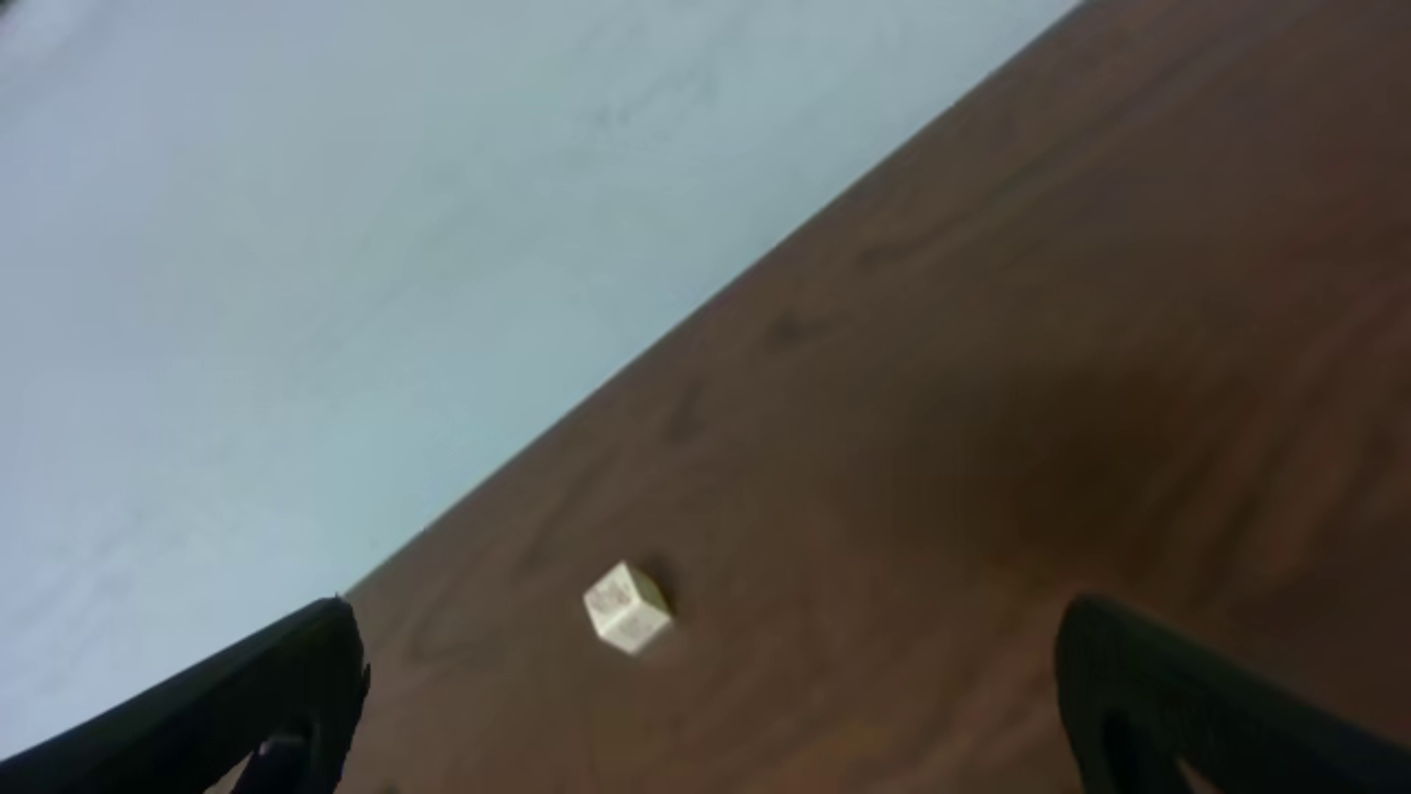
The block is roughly 3.8 cm across.
